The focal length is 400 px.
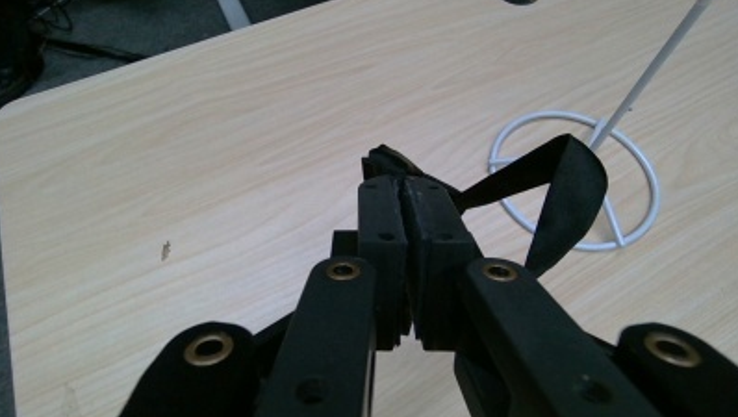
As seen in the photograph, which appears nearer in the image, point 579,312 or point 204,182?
point 579,312

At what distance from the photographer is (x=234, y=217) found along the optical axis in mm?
319

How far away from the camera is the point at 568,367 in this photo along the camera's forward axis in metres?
0.053

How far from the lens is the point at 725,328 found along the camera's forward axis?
277mm

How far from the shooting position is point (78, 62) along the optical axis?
4.314 feet

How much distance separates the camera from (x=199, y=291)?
0.290 m

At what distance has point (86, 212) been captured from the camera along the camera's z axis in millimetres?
322

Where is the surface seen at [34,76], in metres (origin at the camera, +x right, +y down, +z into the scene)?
(-1.062, -0.418, 1.276)

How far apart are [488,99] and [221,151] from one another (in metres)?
0.250

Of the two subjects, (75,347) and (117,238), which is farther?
(117,238)

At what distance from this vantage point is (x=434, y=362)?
0.265 meters

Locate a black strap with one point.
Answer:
(560, 186)

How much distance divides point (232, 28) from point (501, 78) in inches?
47.48

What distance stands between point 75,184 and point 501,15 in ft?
1.474

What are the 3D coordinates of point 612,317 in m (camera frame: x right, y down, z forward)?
(0.172, 0.077, 0.280)

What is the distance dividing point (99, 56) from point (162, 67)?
1.203m

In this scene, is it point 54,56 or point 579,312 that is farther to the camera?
point 54,56

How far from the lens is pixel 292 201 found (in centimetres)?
32.6
